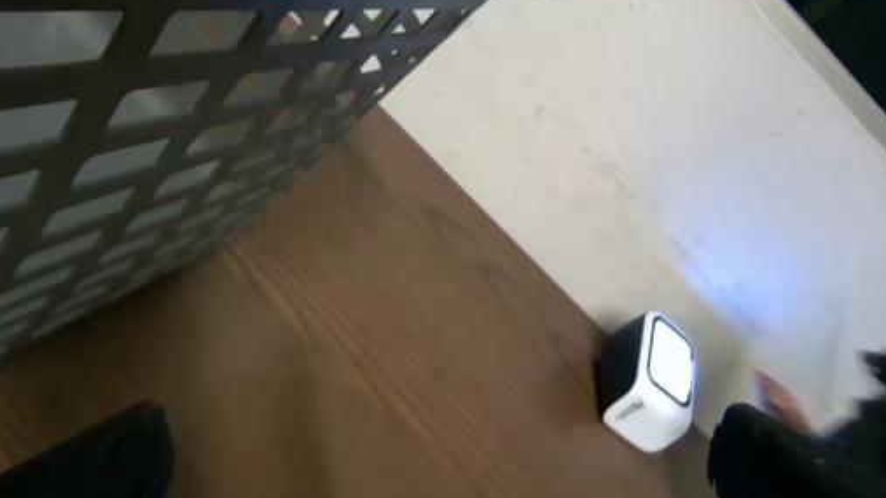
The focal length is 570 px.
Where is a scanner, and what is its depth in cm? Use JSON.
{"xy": [649, 383], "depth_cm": 55.7}
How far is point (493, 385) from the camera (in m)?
0.49
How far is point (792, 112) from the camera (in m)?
0.56
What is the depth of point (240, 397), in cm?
32.9
